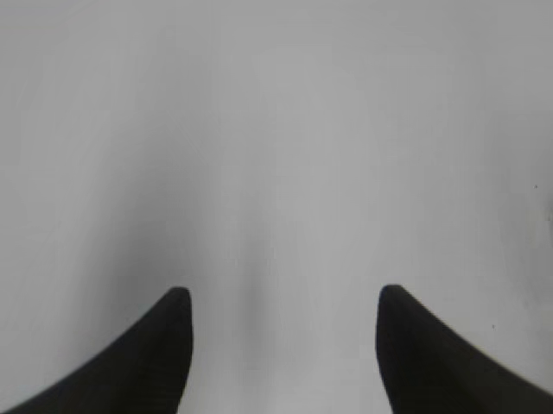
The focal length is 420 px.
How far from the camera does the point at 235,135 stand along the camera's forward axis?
363 millimetres

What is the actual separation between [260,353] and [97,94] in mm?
251

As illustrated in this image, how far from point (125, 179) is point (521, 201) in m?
0.332

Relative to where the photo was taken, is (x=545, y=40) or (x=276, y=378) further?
(x=545, y=40)

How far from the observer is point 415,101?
1.294 feet

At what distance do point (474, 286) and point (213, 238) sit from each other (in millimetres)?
209

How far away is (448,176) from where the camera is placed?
1.215 ft

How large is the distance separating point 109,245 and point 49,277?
0.045m

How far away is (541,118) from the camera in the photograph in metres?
0.402

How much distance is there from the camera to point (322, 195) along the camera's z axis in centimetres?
35.2

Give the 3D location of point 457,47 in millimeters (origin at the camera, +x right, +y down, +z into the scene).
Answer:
(178, -143, 421)

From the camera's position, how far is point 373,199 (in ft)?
1.167

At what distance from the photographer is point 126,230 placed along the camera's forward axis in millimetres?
326

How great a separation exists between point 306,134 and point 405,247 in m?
0.127

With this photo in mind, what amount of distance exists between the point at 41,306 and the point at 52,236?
0.166 ft

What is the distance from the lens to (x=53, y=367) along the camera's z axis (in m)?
0.290

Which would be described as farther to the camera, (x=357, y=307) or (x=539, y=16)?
(x=539, y=16)

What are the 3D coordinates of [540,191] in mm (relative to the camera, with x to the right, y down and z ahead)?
(230, -1, 374)

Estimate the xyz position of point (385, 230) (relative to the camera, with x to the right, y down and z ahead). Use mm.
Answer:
(89, 31, 347)

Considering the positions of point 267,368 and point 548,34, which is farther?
point 548,34

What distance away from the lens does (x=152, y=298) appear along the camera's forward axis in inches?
12.23
